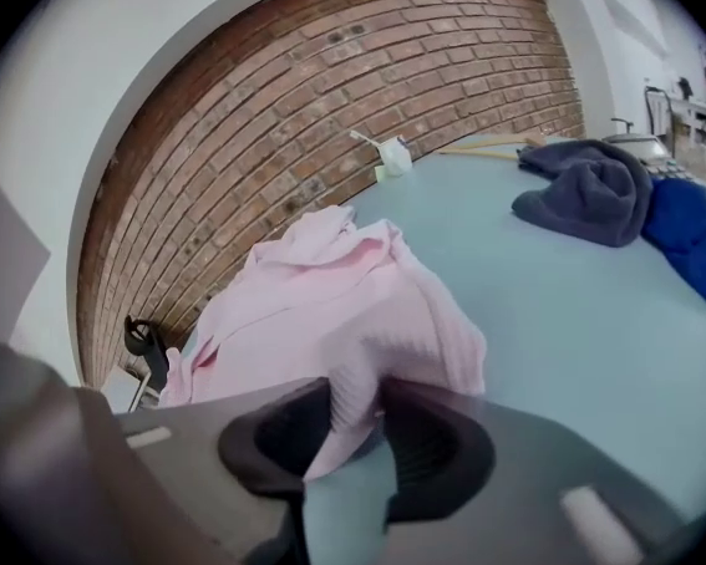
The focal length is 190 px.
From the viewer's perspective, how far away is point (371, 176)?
52.6cm

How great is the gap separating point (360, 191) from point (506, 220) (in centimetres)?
47.0

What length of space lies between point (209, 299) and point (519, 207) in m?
0.93

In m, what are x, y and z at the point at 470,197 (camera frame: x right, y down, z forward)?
(0.156, -0.116, 0.215)

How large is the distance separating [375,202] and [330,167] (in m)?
0.22

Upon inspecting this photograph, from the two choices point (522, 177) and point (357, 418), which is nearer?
point (357, 418)

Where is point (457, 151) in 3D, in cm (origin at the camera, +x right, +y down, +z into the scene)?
(25.7, -33.0, 37.6)

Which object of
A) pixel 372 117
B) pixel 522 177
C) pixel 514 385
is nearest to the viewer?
pixel 514 385

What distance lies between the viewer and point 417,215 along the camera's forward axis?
0.25 meters

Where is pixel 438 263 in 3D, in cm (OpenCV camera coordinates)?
(8.1, -1.9, 16.7)

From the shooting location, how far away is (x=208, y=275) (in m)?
0.62

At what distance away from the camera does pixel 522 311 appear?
9.5cm

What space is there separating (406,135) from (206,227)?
0.70 metres

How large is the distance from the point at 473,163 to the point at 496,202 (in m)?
0.18

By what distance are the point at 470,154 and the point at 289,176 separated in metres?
0.47

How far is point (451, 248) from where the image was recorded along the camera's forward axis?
17.2 cm

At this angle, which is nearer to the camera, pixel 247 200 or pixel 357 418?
pixel 357 418

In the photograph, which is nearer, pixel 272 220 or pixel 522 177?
pixel 522 177

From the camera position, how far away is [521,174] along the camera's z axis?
184 mm

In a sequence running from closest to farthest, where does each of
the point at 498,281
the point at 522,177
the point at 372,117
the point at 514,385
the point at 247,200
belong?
the point at 514,385 → the point at 498,281 → the point at 522,177 → the point at 372,117 → the point at 247,200

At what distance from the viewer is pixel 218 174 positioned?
17.84 inches

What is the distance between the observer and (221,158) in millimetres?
431

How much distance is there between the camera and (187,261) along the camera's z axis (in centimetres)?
57.3
